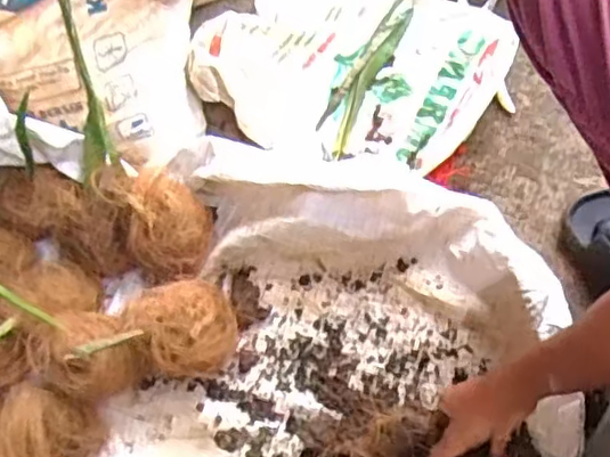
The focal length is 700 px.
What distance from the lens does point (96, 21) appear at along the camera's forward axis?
726mm

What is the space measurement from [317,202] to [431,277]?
0.151 meters

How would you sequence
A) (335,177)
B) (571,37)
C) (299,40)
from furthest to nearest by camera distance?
(299,40) → (335,177) → (571,37)

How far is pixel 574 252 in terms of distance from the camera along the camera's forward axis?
0.740 m

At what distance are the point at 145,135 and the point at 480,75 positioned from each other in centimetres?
38.8

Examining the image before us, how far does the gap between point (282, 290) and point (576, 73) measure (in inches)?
16.82

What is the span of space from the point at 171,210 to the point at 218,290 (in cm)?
9.7

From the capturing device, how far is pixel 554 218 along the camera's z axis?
76.8cm

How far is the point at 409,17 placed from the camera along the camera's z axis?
866 millimetres

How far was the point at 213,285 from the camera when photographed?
762 millimetres

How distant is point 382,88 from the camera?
0.847m

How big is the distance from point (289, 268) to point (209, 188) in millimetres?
126

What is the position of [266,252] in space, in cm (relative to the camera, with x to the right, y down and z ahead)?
(-4.1, 2.6, 78.1)

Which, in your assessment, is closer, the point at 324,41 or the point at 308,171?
the point at 308,171

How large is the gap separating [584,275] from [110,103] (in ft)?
1.755

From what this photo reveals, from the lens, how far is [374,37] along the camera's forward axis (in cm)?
85.4

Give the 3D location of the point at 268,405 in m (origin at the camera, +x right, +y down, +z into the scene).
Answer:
(-0.038, 0.188, 0.759)

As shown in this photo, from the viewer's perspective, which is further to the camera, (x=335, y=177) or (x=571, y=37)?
(x=335, y=177)

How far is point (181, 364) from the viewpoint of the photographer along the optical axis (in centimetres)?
70.6

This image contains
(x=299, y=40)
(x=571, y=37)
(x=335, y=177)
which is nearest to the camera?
(x=571, y=37)

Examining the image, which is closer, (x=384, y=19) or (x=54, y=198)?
(x=54, y=198)

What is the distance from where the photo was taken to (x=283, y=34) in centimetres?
81.4

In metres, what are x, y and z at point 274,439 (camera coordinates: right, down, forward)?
(-0.031, 0.221, 0.746)
